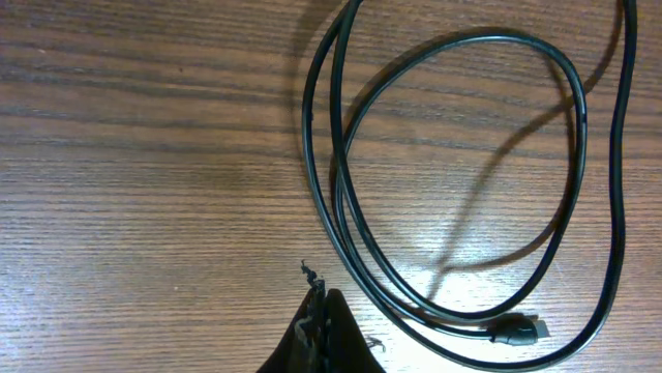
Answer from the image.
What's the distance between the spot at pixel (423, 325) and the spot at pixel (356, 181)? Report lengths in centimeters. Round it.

A straight line from the spot at pixel (423, 325) to the spot at pixel (356, 181) would be 7 centimeters long.

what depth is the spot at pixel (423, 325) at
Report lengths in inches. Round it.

The z-distance from the camera to the spot at pixel (423, 325) is 6 inches.

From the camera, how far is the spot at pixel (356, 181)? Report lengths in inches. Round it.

From where the picture was taken, the spot at pixel (356, 181) is about 5 inches away.

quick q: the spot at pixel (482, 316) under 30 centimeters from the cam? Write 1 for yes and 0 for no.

1

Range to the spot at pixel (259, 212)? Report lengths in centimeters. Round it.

The spot at pixel (259, 212) appears at a camera distance of 13 centimeters.

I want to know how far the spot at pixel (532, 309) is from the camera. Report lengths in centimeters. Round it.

From the lens, the spot at pixel (532, 309) is about 16 centimeters away.

